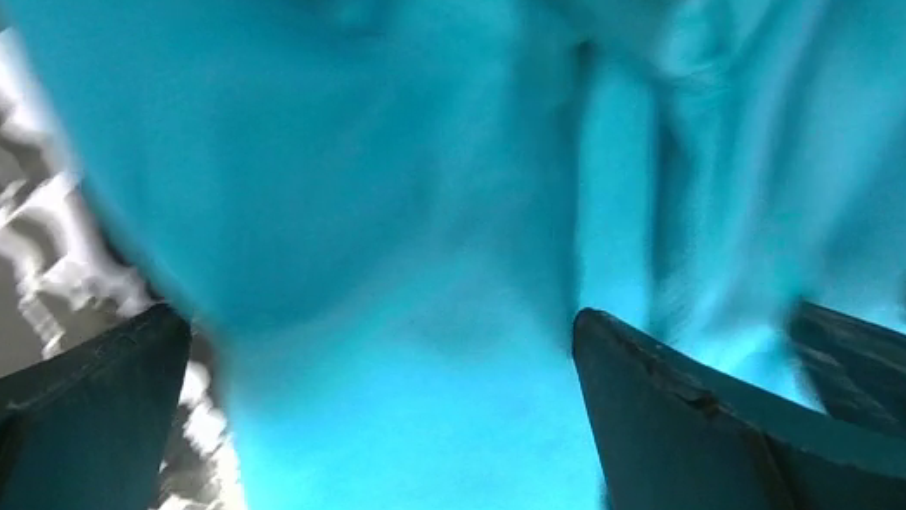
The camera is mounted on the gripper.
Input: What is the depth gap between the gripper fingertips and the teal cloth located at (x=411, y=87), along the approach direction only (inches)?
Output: 0.7 inches
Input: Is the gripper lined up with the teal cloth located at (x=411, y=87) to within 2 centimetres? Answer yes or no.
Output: No
